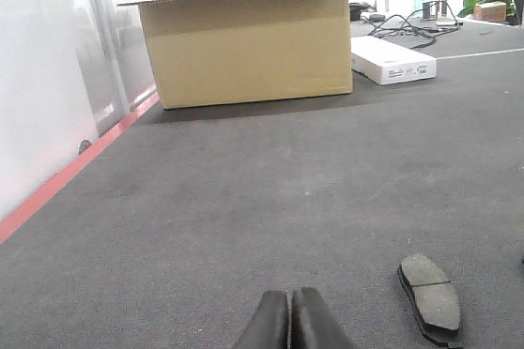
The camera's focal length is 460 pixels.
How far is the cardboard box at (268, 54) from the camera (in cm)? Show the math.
Real size ≈ 44.9 cm
Edge pixels: (149, 54), (349, 54)
Size in pixels = 349 − 149 = 200 px
Distance from the camera = focal length × real size ÷ size in pixels = 460 × 44.9 ÷ 200 = 103.3 cm
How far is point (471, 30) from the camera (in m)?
1.88
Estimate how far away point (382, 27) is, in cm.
228.3
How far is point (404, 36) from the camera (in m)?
1.92
